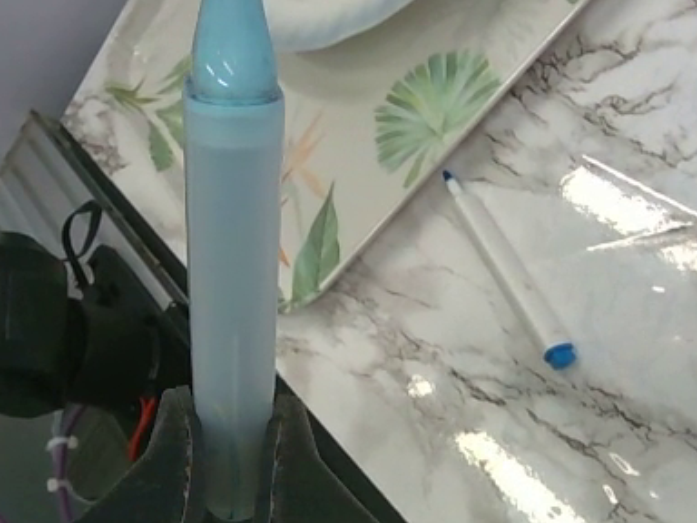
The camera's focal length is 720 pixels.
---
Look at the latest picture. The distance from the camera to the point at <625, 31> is 33 cm.
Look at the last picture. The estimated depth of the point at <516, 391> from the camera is 31 cm.
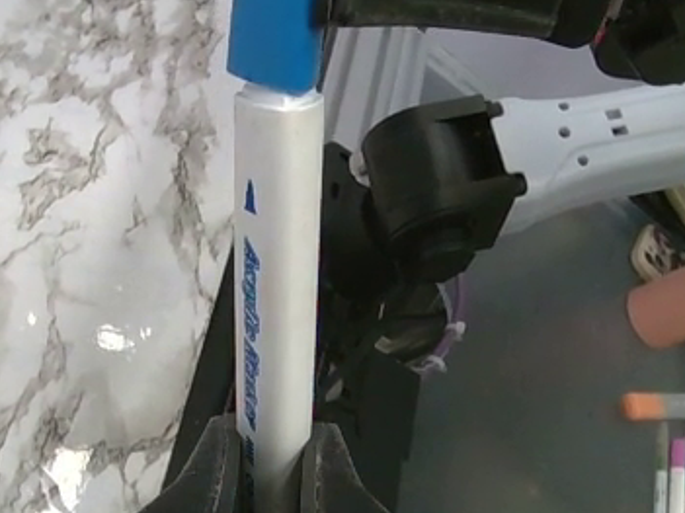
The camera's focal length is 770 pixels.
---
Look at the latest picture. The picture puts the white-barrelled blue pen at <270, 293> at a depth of 11 cm.
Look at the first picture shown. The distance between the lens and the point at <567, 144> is 33 cm.
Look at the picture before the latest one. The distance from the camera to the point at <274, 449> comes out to 11 cm.
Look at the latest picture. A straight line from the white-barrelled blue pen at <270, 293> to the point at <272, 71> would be 3 cm long.
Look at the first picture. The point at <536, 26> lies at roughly 35 cm from the camera.
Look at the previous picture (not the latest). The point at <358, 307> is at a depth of 37 cm.
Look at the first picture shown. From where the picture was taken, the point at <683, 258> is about 29 cm away.
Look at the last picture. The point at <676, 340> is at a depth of 73 cm.
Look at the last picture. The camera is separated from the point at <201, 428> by 41 cm.
